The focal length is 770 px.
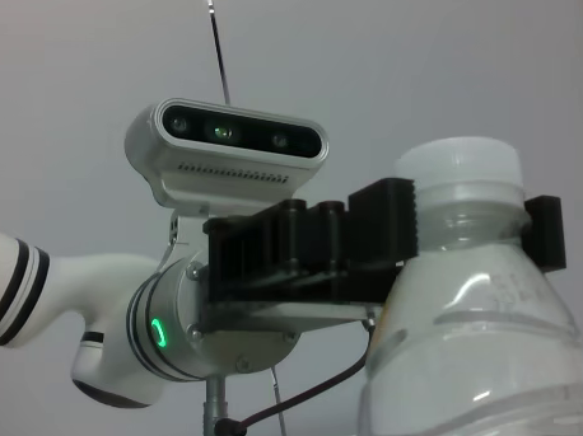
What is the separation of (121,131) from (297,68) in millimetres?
177

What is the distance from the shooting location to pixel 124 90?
72.6 centimetres

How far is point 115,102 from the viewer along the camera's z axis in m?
0.72

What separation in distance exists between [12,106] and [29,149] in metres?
0.04

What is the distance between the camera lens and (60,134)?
0.72 meters

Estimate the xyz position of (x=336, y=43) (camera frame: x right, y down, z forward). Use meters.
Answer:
(0.044, -0.168, 0.750)

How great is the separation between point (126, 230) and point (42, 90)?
0.15 m

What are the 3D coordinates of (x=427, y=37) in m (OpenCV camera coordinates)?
(0.132, -0.176, 0.761)

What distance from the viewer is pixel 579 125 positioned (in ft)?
2.58

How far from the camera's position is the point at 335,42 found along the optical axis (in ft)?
2.46

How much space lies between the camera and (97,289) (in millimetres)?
394

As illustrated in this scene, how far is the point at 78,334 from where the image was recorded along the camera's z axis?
721mm

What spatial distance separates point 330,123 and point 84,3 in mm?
252

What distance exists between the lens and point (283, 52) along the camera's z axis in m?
0.74

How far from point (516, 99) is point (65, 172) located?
44.4 centimetres

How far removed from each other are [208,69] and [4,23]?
0.18 meters

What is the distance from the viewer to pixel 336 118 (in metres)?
0.75

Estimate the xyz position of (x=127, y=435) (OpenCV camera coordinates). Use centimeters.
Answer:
(-15.7, 20.9, 73.7)
